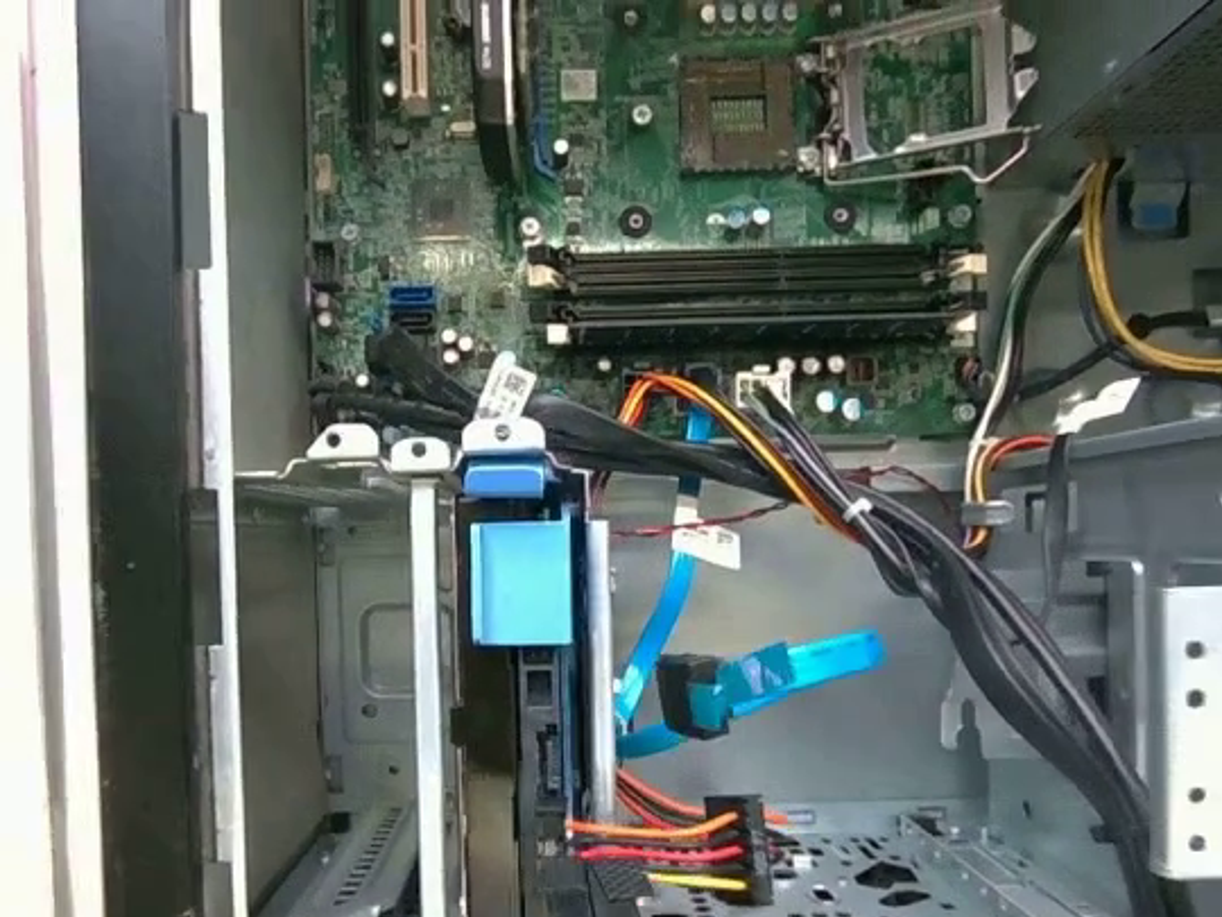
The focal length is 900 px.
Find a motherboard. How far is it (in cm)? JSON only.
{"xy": [575, 186], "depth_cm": 32.6}
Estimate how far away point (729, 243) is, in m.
0.327
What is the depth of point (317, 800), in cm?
32.0
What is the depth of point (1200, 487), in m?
0.216
